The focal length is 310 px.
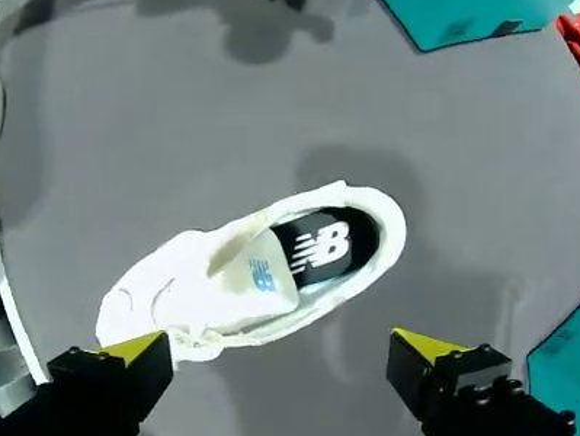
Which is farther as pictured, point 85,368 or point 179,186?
point 179,186

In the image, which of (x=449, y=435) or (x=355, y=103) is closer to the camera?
(x=449, y=435)

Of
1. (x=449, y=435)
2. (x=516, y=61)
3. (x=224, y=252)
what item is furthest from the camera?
(x=516, y=61)

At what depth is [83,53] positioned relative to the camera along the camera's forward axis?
1.003ft

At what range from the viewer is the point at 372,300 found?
11.36 inches

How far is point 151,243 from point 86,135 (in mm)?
159

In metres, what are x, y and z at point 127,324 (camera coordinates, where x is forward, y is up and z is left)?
(0.212, -0.085, 0.130)

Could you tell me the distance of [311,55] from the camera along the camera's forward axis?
0.303 metres

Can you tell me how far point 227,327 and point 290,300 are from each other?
0.148ft

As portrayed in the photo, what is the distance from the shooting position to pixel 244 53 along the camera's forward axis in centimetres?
30.3

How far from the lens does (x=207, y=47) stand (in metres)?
0.304

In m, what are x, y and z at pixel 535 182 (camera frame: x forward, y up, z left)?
(0.295, 0.047, -0.309)

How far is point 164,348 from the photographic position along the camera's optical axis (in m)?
0.101

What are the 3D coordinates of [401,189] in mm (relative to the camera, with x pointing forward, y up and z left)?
(295, 29, -112)

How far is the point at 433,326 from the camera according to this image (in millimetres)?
286

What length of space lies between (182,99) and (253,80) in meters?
0.079

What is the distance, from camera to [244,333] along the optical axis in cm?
18.9

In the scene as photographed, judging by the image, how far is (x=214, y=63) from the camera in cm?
30.3

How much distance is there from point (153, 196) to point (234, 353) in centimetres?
18.0

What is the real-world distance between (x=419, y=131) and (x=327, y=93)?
104 mm

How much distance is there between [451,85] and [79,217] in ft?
1.497

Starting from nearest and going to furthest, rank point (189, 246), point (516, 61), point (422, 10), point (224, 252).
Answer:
point (224, 252)
point (189, 246)
point (422, 10)
point (516, 61)

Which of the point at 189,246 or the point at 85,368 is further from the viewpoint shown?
the point at 189,246
